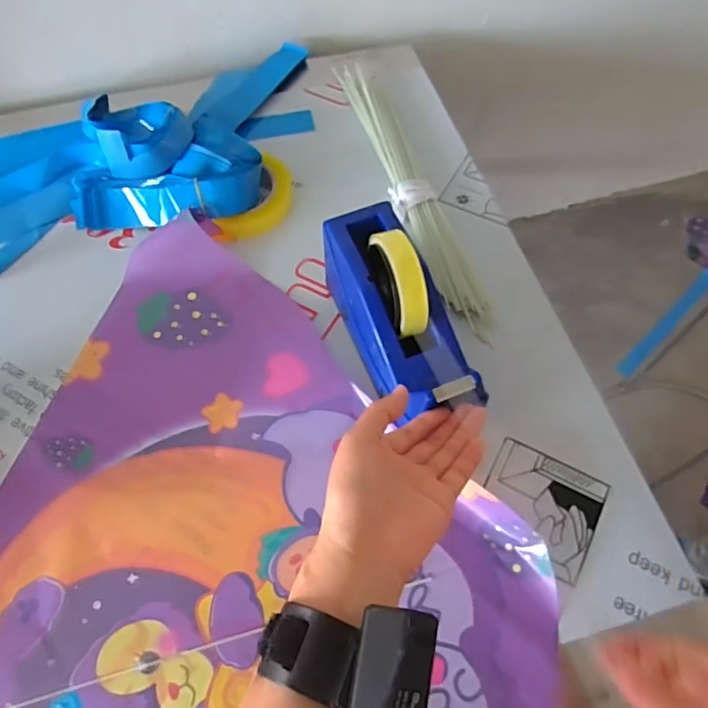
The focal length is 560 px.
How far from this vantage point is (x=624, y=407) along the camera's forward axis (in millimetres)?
1005

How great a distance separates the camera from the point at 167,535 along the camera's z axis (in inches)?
18.13

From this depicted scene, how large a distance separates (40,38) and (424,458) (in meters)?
0.648

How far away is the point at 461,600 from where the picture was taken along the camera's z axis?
0.431m

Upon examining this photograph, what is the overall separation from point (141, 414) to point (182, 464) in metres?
0.066

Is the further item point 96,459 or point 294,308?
point 294,308

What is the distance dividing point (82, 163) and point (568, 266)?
96.3cm

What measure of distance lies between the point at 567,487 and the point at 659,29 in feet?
3.569

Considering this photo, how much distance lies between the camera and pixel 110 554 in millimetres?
454

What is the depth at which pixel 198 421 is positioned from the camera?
50.8 cm

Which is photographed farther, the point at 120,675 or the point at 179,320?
the point at 179,320

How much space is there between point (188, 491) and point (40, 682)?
164 mm

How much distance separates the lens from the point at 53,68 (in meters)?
0.668

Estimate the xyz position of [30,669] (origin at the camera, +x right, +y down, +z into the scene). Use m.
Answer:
(-0.237, 0.231, 0.412)

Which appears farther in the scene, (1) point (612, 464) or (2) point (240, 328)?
(2) point (240, 328)

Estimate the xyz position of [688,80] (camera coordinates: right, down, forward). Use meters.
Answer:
(0.703, -0.575, 1.184)

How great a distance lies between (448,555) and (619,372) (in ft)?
2.503

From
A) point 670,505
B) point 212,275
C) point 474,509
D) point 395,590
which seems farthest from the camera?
point 670,505

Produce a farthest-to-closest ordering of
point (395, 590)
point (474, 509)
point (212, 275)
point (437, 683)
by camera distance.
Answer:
point (212, 275) > point (474, 509) > point (437, 683) > point (395, 590)

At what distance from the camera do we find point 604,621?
0.423 meters

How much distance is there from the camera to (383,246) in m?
0.445

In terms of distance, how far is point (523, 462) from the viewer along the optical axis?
48.5 cm

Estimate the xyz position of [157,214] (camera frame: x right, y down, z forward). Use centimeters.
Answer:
(-20.8, -14.8, 59.7)
